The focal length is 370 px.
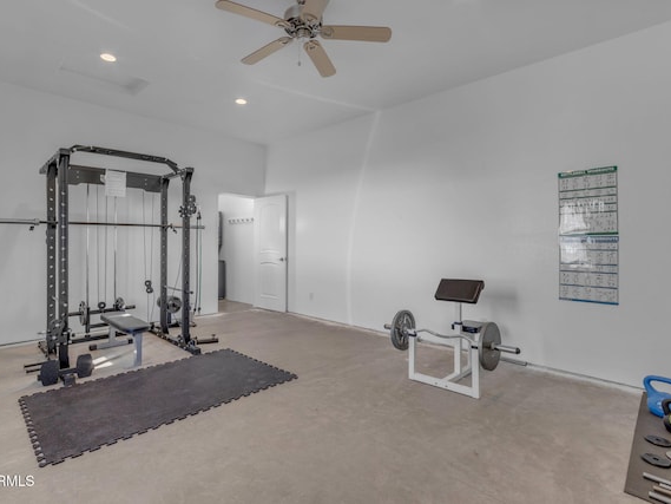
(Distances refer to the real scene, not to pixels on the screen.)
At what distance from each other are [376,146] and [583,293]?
2920 millimetres

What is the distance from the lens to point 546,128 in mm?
3552

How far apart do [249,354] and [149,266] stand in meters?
2.38

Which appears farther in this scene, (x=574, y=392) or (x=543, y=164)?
(x=543, y=164)

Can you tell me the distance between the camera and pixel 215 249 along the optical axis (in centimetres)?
594

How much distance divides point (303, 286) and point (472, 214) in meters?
2.91

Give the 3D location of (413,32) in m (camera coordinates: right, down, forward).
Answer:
(0.65, -1.84, 3.08)

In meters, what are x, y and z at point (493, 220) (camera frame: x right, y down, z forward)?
(1.66, -0.34, 3.90)

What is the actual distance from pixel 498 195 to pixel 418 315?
1667mm

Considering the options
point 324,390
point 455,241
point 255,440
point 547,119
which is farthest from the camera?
point 455,241

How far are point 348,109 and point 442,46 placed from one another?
68.9 inches

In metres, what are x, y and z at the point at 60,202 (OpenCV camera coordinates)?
(-2.49, -0.45, 3.25)

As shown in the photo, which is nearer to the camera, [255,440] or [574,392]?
[255,440]

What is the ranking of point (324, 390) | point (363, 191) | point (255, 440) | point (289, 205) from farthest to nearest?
point (289, 205)
point (363, 191)
point (324, 390)
point (255, 440)

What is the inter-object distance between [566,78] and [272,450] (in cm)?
394

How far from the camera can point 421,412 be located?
8.62 feet

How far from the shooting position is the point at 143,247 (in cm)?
513

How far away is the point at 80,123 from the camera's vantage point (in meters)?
4.52

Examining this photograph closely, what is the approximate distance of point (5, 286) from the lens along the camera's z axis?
403 centimetres

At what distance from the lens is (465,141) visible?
4104 mm

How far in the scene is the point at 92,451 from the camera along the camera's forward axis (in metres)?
2.06

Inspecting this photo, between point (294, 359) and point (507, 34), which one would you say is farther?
point (294, 359)

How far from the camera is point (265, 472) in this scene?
6.28 feet
